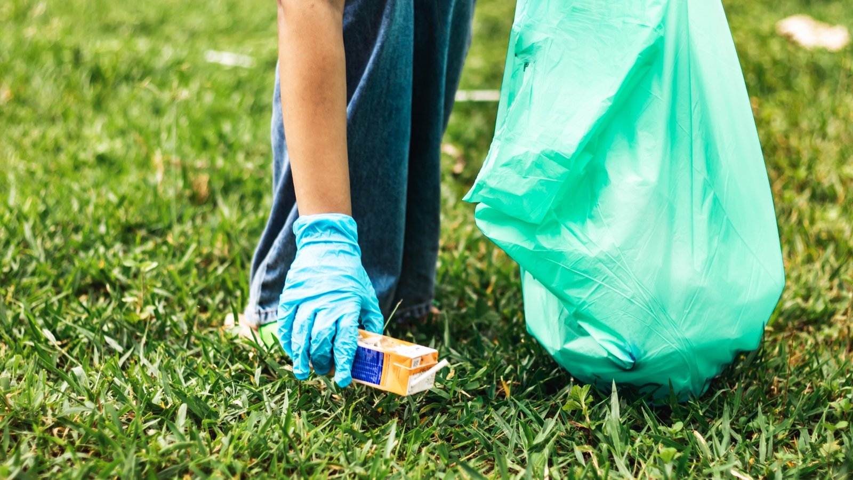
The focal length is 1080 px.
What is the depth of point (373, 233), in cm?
134.8
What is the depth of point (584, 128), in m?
1.13
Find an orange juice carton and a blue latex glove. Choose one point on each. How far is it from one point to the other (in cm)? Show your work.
Orange juice carton: pixel (395, 364), depth ≈ 113.0 cm
Blue latex glove: pixel (326, 297), depth ≈ 115.5 cm
Gap across the image ≈ 10.1 cm
Depth gap = 115.5 − 113.0 = 2.5 cm
Straight-line distance = √(gap across the image² + depth gap²) = √(10.1² + 2.5²) = 10.4 cm
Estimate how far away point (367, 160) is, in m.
1.31
